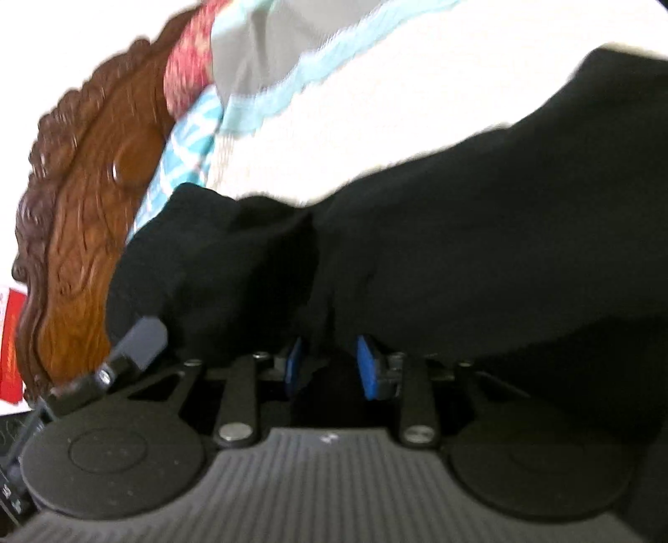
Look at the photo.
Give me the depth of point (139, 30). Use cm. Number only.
71.8
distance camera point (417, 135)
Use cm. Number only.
18.4
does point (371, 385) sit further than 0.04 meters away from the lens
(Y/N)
Y
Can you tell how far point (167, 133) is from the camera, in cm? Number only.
72.8
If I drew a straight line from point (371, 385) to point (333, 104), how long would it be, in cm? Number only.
28.4
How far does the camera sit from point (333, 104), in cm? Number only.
28.9
